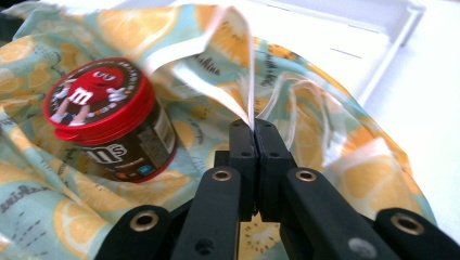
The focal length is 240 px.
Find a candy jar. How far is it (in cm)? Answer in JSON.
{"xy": [105, 122], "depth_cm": 13.4}
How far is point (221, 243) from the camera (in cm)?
4.9
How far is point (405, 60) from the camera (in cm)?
23.7
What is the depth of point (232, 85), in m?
0.124
